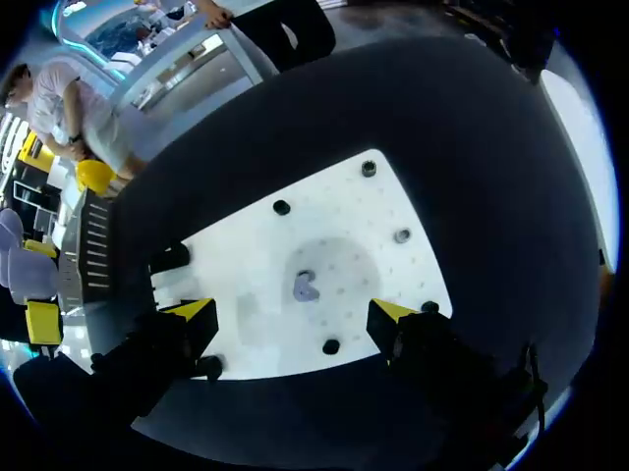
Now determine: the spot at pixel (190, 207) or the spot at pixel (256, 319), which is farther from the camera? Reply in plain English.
The spot at pixel (190, 207).
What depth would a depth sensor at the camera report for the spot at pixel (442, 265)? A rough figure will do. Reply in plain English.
Somewhere near 136 mm.
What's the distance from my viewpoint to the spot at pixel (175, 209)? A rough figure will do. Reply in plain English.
It's roughly 229 mm from the lens.
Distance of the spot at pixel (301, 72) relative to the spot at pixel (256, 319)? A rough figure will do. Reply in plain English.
Roughly 299 mm.
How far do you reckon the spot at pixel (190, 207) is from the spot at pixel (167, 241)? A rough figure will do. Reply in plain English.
Around 55 mm.
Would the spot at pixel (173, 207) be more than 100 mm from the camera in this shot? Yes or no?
yes
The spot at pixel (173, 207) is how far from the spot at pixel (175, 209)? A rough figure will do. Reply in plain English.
6 mm or so.
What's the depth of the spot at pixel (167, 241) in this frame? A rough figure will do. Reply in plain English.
Maybe 222 mm.
